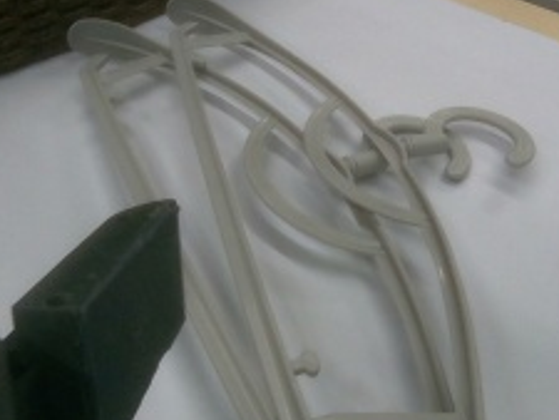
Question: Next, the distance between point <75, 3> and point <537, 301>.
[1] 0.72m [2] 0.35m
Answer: 2

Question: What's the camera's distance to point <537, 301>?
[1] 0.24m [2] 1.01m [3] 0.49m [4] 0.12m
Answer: 1

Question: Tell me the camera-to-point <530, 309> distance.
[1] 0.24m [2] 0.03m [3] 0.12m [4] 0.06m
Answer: 1

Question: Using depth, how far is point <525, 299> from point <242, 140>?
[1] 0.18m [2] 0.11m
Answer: 1

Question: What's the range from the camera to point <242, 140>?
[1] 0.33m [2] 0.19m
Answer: 1

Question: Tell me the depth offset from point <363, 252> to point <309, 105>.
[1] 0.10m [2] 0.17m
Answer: 1

